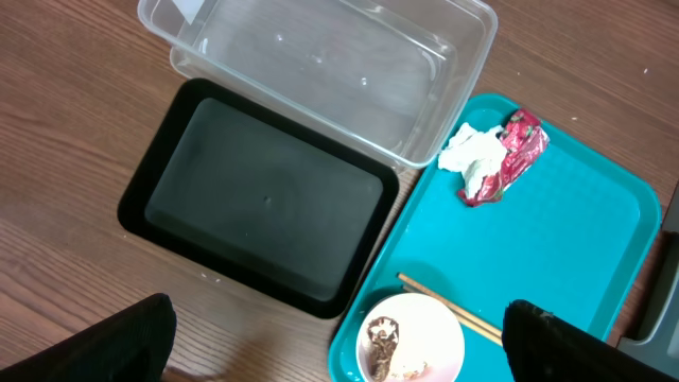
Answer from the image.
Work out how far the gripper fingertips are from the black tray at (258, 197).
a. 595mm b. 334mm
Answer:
b. 334mm
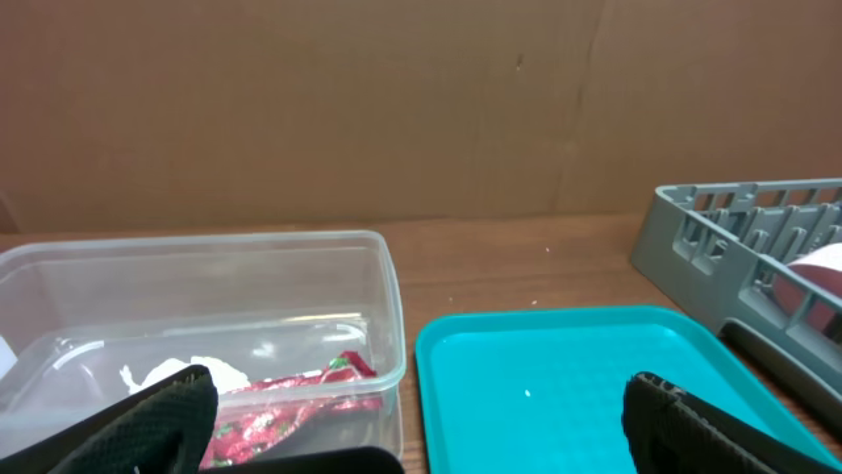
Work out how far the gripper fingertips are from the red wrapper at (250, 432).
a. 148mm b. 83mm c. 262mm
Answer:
c. 262mm
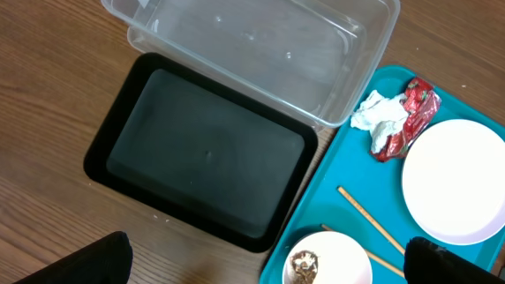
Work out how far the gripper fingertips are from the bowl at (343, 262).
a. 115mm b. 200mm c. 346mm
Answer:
c. 346mm
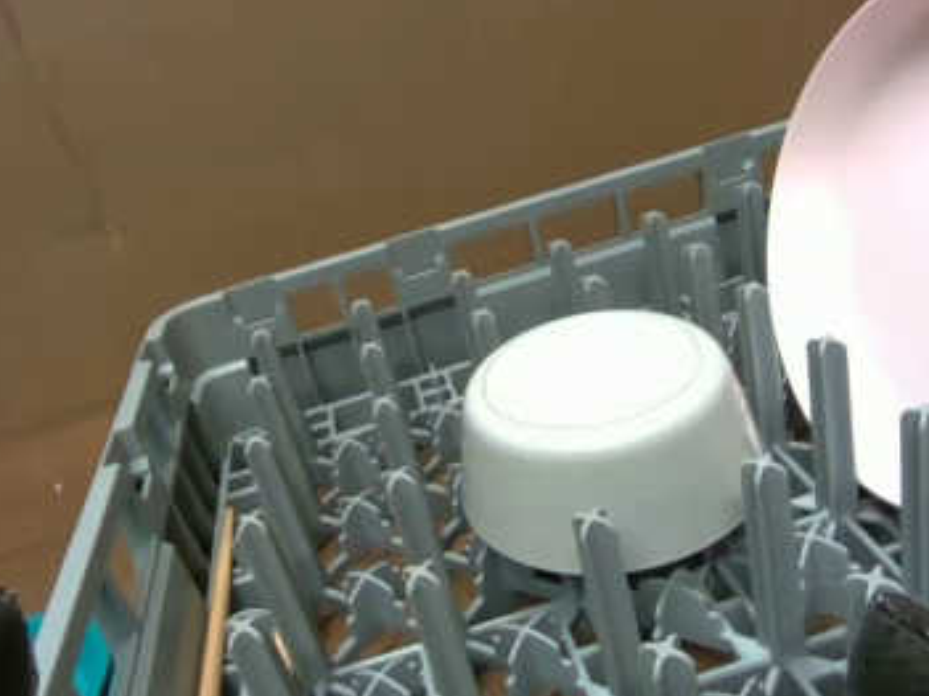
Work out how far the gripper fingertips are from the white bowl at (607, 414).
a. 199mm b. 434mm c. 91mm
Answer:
a. 199mm
